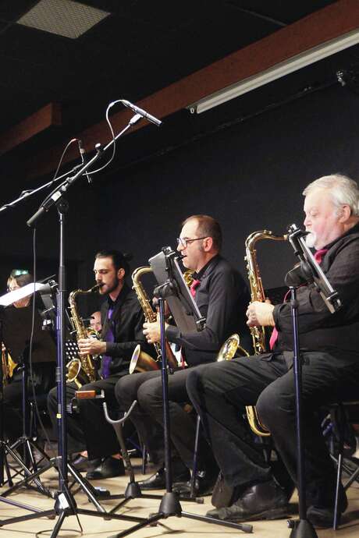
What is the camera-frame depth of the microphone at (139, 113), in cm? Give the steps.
Opposite edges: (120, 101), (161, 124)
Real span parallel to the image plane ≈ 21.6 cm
Span in pixels = sqrt((161 - 120)^2 + (124 - 101)^2) = 47 px
Focal length ≈ 650 px
Distance from the camera = focal length * real span / span in pixels = 650 * 21.6 / 47 = 298.7 cm
